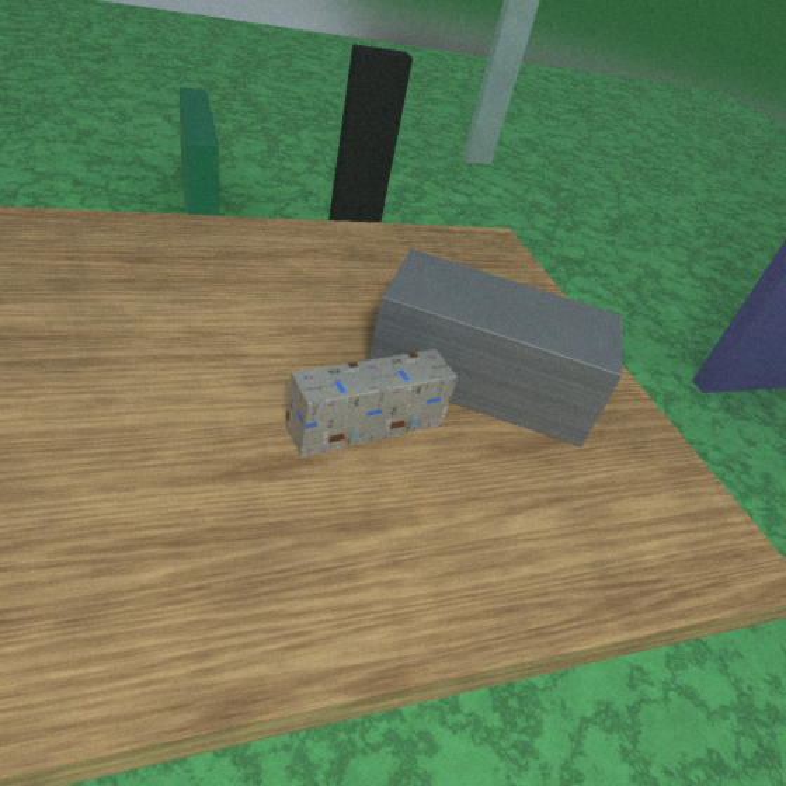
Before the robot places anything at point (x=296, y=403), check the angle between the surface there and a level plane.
90 degrees
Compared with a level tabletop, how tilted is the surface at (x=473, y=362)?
90 degrees
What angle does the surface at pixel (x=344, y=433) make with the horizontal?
90 degrees
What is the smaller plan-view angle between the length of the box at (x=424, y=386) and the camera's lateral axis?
27 degrees
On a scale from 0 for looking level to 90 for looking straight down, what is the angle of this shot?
40 degrees
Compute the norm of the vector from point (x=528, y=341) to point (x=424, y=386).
9 centimetres
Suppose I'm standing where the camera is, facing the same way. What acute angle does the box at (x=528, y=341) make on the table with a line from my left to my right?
16 degrees
